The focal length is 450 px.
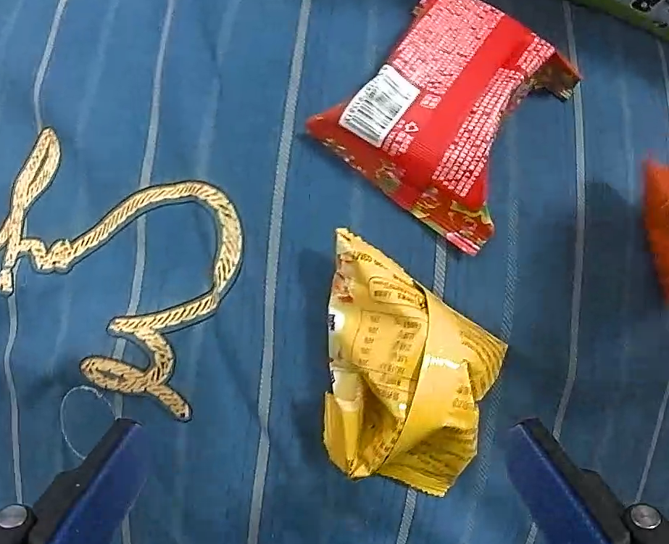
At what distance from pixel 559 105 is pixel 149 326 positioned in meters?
0.223

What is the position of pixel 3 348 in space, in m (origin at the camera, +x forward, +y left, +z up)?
(0.194, 0.180, -0.040)

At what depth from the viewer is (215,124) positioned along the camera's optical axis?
19.5 cm

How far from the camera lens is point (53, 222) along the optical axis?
19.5 centimetres

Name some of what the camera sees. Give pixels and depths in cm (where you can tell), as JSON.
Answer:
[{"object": "blue striped bedcover", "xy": [193, 40], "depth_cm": 19.6}, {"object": "golden embroidered script", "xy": [230, 242], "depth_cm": 19.4}, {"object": "crumpled yellow snack bag", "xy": [403, 373]}, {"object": "red snack bag", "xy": [439, 120]}]

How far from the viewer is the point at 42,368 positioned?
0.636ft

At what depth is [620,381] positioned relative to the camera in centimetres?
18.7

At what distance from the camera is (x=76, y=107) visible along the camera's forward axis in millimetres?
194

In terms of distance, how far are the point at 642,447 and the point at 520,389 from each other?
88 millimetres

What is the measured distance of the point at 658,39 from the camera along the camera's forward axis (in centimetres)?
19.3

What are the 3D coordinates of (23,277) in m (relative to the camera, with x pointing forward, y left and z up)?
(0.194, 0.162, -0.001)

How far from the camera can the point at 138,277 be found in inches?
7.67

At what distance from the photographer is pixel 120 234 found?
7.68 inches

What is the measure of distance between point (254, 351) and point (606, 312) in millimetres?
166

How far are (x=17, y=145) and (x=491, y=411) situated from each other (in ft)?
0.914
